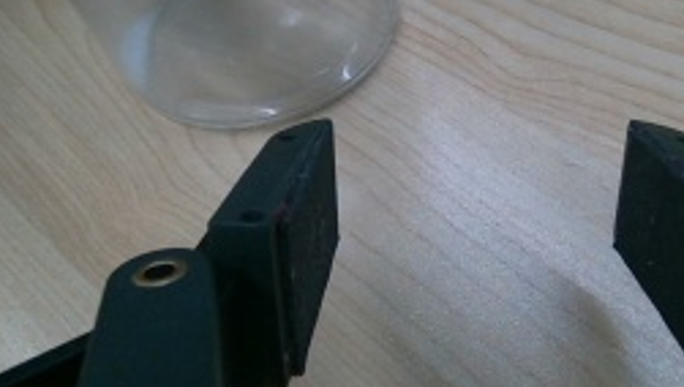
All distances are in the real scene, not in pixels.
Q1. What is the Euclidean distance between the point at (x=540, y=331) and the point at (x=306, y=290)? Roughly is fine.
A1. It's about 54 mm.

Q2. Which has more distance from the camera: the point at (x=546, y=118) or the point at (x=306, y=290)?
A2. The point at (x=546, y=118) is further.

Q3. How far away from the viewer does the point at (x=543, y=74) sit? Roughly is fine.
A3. Close to 144 mm.

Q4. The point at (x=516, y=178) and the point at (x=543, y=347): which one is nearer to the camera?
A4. Should be the point at (x=543, y=347).

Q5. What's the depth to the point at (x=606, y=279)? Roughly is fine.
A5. I'd estimate 113 mm.

